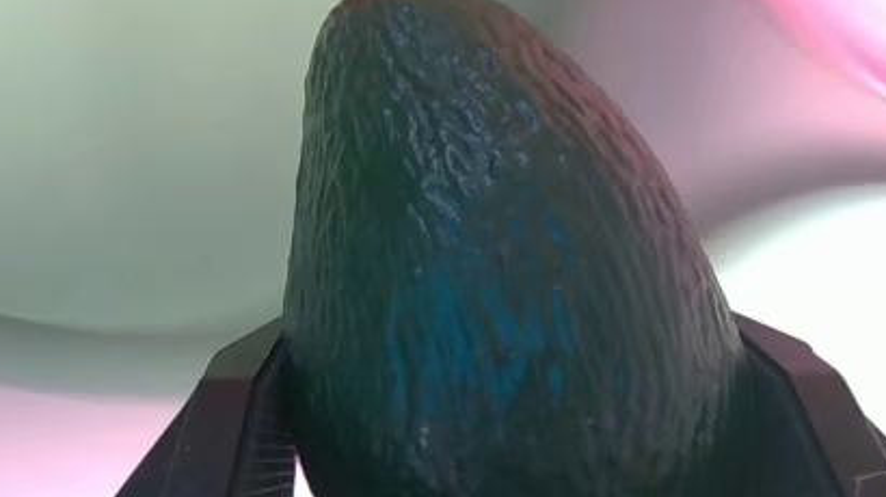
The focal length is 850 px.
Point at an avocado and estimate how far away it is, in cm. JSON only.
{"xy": [519, 385], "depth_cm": 9.3}
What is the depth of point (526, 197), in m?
0.096
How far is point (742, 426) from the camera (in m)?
0.109
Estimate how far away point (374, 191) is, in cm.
10.3
